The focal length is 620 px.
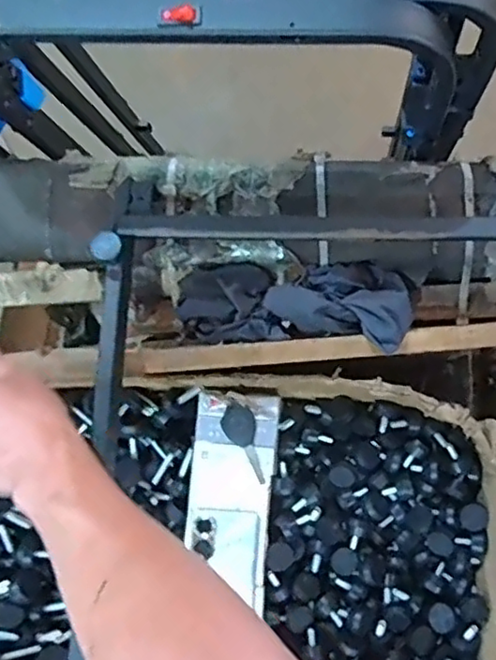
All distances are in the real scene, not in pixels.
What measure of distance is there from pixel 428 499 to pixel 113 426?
0.330 meters

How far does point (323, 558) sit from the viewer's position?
0.640 meters

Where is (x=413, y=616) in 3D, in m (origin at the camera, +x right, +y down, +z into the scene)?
(0.169, 0.292, 0.615)

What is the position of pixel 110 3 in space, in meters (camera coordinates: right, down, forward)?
(-0.097, -0.232, 0.456)

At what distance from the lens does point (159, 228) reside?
1.870ft

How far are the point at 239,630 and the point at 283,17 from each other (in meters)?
0.394

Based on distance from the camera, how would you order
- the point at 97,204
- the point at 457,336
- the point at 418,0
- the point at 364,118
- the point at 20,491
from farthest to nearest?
the point at 364,118
the point at 97,204
the point at 457,336
the point at 20,491
the point at 418,0

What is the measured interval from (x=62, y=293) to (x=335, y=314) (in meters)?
0.298

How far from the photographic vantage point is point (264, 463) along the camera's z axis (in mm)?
619

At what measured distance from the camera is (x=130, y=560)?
386mm

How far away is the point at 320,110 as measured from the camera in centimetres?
159.8

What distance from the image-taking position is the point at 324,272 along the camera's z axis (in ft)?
1.924

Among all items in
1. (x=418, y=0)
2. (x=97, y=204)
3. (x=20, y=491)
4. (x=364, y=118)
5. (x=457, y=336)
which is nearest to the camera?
(x=418, y=0)

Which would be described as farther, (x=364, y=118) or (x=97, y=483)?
(x=364, y=118)

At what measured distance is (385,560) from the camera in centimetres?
63.9

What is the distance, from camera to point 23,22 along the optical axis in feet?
1.498

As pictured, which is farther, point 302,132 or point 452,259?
point 302,132

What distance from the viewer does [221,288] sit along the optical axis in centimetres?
61.5

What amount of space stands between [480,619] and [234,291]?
1.317 ft

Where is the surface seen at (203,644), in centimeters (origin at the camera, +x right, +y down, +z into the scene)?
(-2.3, 16.9, 33.5)

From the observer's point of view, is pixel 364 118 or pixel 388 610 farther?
pixel 364 118

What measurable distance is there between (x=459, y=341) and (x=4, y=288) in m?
0.478

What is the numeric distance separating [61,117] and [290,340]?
0.574 meters
